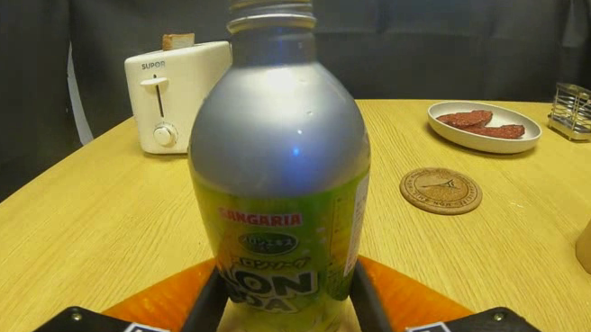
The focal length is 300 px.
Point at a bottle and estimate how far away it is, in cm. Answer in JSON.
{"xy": [279, 142], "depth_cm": 8.0}
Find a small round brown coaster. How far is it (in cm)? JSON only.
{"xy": [440, 190], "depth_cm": 26.9}
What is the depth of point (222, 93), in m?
0.09
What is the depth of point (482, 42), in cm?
65.6
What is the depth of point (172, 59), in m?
0.33
